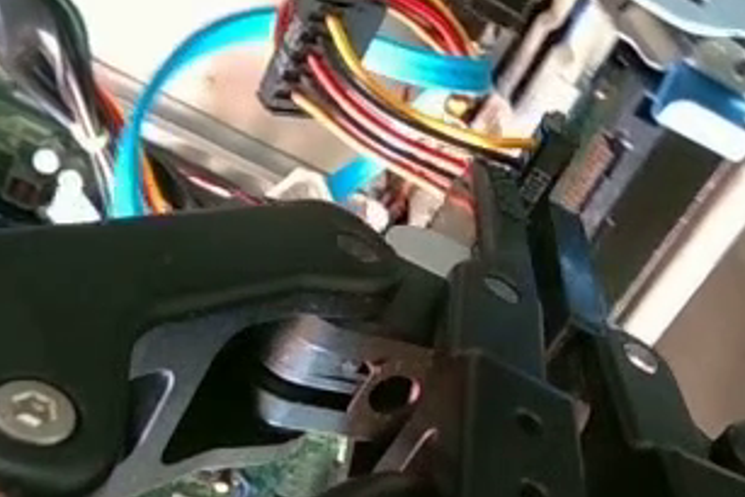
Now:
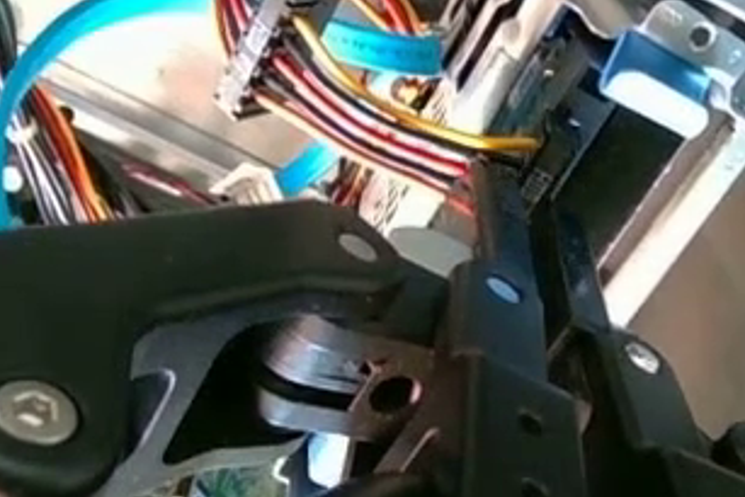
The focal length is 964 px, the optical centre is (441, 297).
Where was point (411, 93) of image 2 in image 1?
[460, 106]
